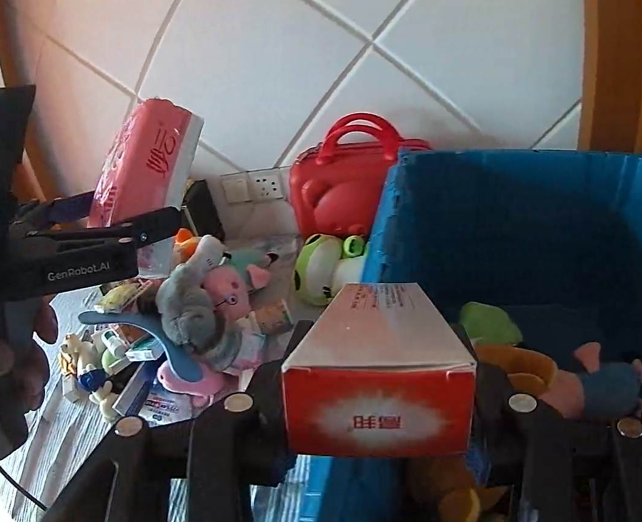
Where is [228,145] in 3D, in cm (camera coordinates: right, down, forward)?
(-23.1, -27.5, 86.4)

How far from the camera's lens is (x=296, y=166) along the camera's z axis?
72.8 cm

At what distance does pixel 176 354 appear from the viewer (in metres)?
0.570

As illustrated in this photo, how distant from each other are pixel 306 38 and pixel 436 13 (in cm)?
27.0

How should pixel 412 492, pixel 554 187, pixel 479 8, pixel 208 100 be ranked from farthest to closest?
pixel 208 100 > pixel 479 8 > pixel 554 187 > pixel 412 492

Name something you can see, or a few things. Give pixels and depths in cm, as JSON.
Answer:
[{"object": "green frog plush", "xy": [326, 266], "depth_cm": 70.1}, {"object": "red case", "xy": [344, 184], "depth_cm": 69.2}]

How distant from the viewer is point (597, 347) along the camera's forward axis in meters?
0.412

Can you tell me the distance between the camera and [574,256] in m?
0.528

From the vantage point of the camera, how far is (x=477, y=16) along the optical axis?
0.577 m

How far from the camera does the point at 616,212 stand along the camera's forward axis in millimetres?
461

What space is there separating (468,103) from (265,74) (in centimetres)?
44.4

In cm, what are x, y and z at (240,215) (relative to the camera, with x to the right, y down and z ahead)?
(-21.5, -11.8, 97.7)

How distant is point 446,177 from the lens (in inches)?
20.68

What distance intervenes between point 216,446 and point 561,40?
859 mm

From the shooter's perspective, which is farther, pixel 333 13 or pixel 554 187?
pixel 333 13

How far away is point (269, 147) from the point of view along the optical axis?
33.56 inches

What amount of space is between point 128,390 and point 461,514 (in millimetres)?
608

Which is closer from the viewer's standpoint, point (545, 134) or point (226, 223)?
point (545, 134)
